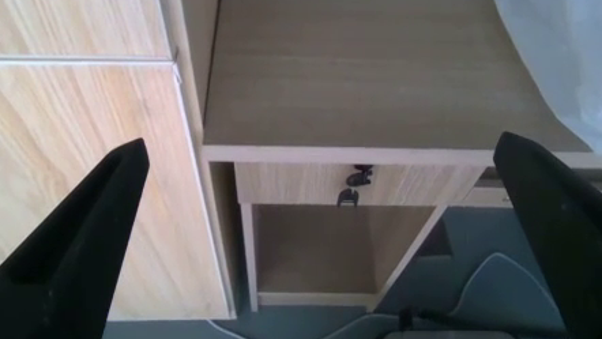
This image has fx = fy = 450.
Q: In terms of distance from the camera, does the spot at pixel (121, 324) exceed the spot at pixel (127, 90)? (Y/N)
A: Y
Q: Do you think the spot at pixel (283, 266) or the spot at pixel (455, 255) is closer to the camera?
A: the spot at pixel (283, 266)
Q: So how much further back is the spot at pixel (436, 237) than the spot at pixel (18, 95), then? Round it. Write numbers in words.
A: eighty-four centimetres
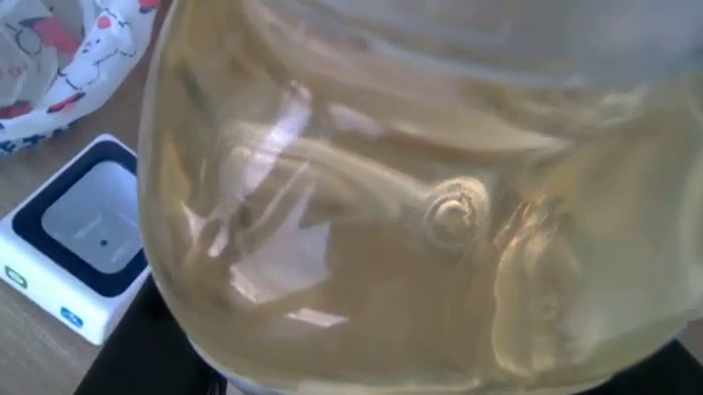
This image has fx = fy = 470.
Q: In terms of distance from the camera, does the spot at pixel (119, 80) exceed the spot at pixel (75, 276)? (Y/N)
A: Y
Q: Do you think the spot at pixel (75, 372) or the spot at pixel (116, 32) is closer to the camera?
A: the spot at pixel (75, 372)
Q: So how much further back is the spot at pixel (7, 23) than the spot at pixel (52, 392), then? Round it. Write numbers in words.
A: eleven centimetres
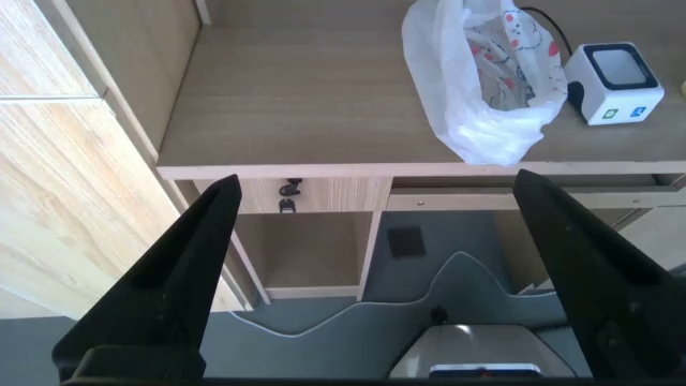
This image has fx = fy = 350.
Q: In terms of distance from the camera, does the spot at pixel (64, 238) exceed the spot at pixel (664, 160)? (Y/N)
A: Y
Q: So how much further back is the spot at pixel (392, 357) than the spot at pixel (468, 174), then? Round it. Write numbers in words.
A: fifty-two centimetres
